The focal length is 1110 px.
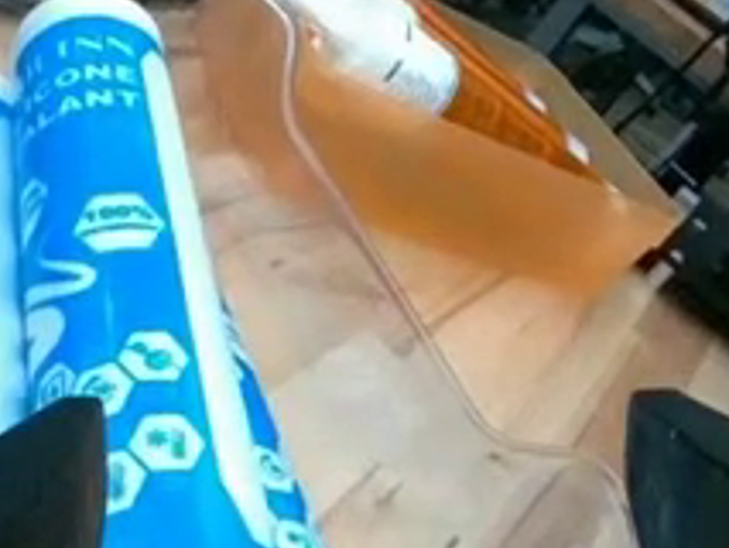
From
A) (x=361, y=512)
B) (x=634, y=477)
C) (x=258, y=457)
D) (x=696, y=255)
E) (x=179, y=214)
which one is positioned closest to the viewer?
(x=634, y=477)

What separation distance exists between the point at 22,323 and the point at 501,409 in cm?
27.3

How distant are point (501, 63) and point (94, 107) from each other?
0.443m

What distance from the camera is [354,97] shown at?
508 millimetres

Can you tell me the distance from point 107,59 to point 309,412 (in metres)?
0.153

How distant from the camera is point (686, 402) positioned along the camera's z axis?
0.104 m

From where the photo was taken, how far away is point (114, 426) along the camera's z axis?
22.5cm

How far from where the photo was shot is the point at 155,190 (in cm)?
28.0

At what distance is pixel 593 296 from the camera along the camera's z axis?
0.656m

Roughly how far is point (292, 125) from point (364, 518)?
20.5cm

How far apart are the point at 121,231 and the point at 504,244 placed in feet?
1.171

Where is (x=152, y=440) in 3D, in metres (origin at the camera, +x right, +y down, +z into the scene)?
(-0.044, 0.034, 0.223)

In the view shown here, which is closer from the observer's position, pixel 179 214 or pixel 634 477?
pixel 634 477

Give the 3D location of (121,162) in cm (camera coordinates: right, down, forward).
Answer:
(-6.4, -2.9, 28.4)

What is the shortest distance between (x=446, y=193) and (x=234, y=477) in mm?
347

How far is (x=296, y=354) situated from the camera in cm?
43.1

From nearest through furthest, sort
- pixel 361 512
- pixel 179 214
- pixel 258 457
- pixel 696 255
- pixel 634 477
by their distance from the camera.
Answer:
pixel 634 477, pixel 258 457, pixel 179 214, pixel 361 512, pixel 696 255

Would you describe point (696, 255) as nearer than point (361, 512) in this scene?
No

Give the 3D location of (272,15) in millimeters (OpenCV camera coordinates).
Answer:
(-45, -123, 525)

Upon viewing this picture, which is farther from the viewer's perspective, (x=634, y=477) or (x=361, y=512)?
(x=361, y=512)

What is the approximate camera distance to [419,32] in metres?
0.572

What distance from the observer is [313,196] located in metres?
0.525

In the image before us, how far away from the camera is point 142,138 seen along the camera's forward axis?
0.968 feet
